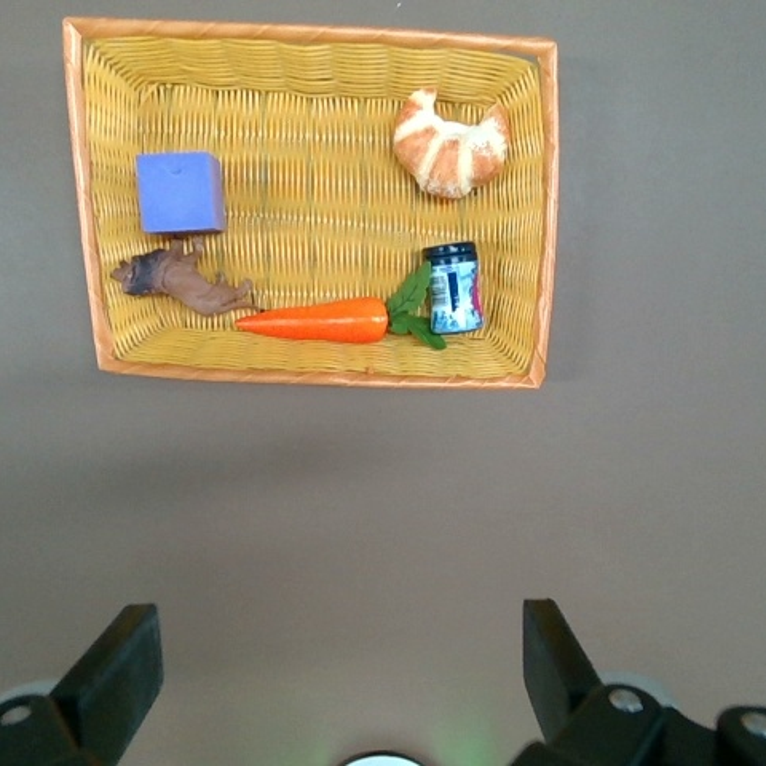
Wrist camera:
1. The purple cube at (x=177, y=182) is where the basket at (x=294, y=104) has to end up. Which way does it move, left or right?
Left.
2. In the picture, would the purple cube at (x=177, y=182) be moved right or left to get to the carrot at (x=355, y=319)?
Right.
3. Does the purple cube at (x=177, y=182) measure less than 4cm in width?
No.
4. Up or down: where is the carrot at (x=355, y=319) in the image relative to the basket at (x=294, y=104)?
Down.
